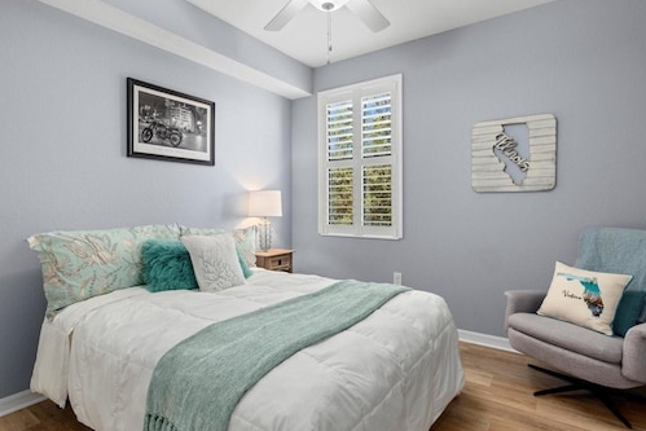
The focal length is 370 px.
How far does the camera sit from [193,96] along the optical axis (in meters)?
3.20

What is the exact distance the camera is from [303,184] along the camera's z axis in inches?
171

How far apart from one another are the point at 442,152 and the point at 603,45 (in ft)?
4.38

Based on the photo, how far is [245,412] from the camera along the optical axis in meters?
1.14

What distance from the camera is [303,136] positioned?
170 inches

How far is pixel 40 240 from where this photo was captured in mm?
1998

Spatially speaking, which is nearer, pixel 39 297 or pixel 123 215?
pixel 39 297

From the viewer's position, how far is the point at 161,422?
1322 mm

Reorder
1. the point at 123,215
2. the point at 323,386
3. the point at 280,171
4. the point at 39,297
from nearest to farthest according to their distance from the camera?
the point at 323,386 → the point at 39,297 → the point at 123,215 → the point at 280,171

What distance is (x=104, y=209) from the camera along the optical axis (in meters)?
2.60

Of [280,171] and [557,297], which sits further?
[280,171]

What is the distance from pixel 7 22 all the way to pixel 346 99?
285cm

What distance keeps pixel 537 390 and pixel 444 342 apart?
0.96 metres

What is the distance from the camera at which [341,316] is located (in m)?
1.79

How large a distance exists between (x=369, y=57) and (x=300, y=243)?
2.17 metres

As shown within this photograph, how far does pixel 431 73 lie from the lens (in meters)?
3.46

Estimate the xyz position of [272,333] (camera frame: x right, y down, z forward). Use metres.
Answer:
(-0.22, 0.49, 1.55)

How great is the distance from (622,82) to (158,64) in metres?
3.47

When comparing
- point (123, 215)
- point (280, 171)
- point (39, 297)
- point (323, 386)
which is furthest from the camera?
point (280, 171)

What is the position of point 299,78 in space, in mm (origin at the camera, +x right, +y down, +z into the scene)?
(-262, -1494, 3982)

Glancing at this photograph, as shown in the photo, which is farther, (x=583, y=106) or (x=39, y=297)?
(x=583, y=106)

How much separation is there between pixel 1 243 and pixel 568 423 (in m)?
3.39

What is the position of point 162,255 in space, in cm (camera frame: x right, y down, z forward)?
(-102, 25, 231)
